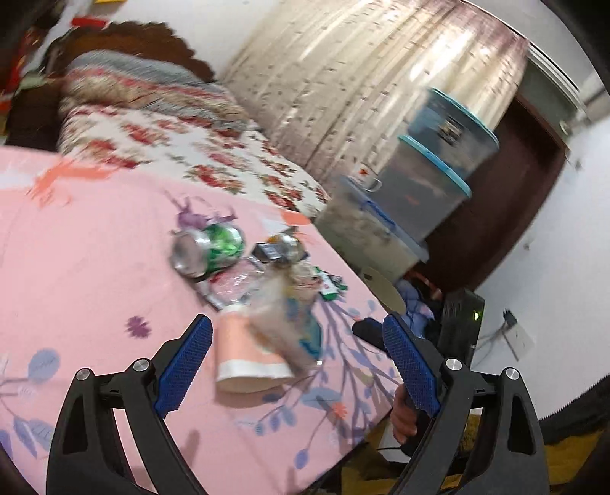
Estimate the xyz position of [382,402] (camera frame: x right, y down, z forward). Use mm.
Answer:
(138, 243, 316)

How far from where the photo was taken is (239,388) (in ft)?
0.65

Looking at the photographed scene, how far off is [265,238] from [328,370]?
313 mm

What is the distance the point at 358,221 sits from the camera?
2.838ft

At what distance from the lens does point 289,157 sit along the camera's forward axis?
1.71 m

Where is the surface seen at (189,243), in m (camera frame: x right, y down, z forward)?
(-0.134, -0.015, 0.266)

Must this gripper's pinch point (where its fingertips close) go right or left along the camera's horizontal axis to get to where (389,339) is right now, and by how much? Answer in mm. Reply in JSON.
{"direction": "right", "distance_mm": 45}

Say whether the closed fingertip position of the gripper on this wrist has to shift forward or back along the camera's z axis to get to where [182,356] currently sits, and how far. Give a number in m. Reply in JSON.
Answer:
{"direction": "back", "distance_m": 0.050}

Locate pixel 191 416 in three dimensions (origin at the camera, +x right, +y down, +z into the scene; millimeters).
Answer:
(-96, 144, 158)

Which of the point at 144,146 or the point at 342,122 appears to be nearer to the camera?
the point at 144,146

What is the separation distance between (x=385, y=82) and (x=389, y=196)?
3.490 ft

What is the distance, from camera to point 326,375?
0.988ft

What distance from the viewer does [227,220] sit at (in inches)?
18.59

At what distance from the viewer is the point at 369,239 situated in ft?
2.80

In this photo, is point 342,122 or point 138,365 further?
point 342,122

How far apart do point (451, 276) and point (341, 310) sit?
4.899 feet

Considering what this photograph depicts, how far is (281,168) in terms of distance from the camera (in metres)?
1.45

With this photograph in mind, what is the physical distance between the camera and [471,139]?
689 mm

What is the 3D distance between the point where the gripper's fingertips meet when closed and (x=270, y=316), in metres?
0.10

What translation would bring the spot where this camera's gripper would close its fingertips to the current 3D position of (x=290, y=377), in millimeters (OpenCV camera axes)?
(-8, 91, 91)

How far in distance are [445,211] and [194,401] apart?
940 millimetres

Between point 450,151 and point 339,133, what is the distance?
0.90 metres

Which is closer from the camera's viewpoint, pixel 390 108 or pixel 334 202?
pixel 334 202

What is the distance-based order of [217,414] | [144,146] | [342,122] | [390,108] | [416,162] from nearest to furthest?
[217,414] → [144,146] → [416,162] → [390,108] → [342,122]

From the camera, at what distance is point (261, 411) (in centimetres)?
20.5

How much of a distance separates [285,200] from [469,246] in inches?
55.49

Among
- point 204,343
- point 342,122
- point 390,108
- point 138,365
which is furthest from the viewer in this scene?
point 342,122
